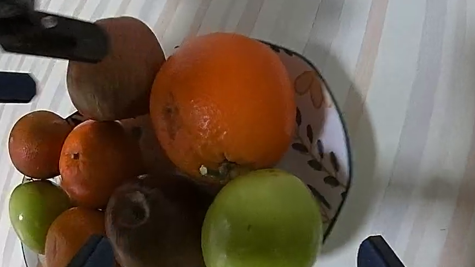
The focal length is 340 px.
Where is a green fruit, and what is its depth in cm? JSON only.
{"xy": [262, 225], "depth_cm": 13.3}
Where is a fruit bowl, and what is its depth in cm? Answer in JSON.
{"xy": [319, 156], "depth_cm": 18.7}
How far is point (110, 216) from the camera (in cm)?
17.4
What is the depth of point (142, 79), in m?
0.184
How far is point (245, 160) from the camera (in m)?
0.151
